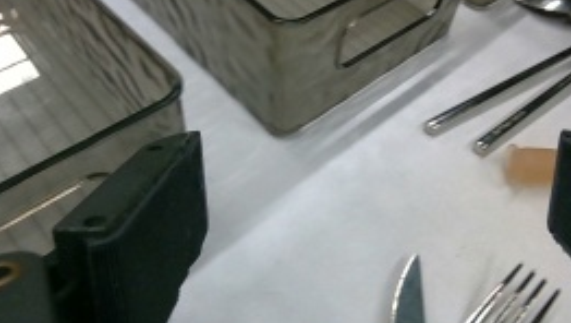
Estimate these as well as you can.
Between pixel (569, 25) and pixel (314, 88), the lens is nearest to pixel (314, 88).
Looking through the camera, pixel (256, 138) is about 248 mm away.
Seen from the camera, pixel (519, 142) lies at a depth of 250 mm.
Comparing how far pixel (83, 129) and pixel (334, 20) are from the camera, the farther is pixel (83, 129).
